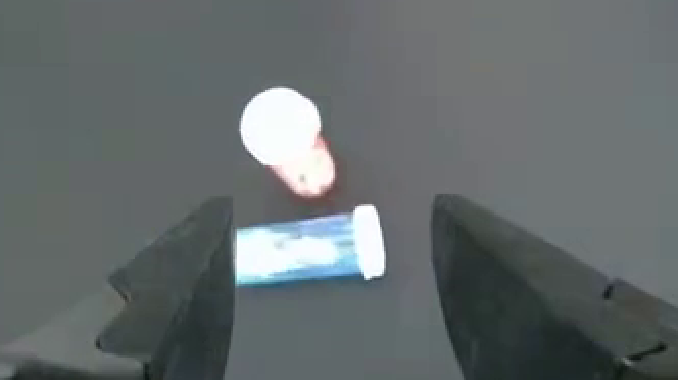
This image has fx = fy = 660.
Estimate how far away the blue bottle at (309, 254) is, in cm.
26.4
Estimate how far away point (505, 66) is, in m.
0.284
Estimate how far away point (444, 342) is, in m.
0.250
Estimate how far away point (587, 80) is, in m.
0.273
